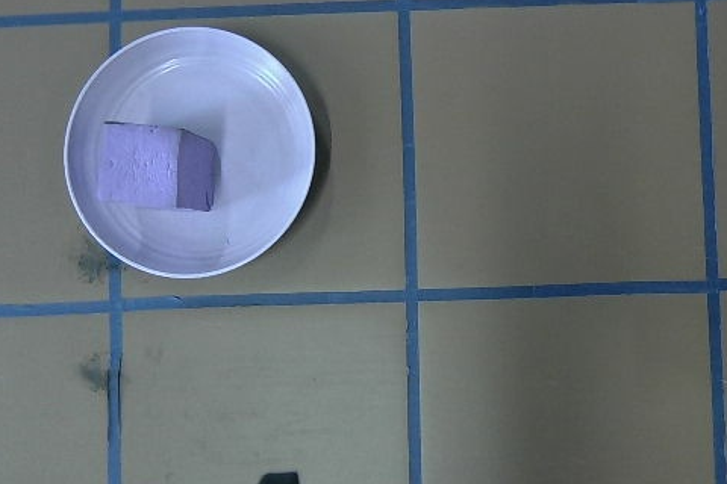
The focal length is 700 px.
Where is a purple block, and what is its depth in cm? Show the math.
Pixel: (153, 165)
Opposite edges: (99, 161), (213, 173)
Apparent size = sqrt((213 - 99)^2 + (173 - 161)^2) = 115 px
Physical size ≈ 8.2 cm
Depth = focal length * physical size / apparent size = 700 * 8.2 / 115 = 49.9 cm
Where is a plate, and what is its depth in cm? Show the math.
Pixel: (200, 80)
Opposite edges: (64, 152), (314, 152)
Apparent size = 314 - 64 = 250 px
Physical size ≈ 19.7 cm
Depth = focal length * physical size / apparent size = 700 * 19.7 / 250 = 55.2 cm
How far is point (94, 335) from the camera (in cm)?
56.6
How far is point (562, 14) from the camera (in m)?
0.574
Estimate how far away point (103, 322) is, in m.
0.567
